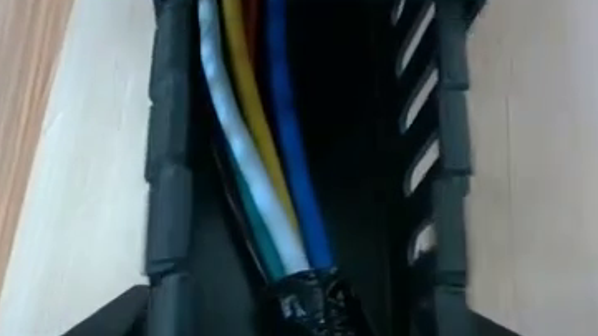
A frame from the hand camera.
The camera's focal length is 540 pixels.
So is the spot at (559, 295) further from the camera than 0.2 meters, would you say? No
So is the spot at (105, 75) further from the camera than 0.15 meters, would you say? No
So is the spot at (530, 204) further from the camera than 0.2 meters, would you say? No
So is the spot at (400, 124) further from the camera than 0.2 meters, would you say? No
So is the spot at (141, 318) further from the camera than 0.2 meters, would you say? No
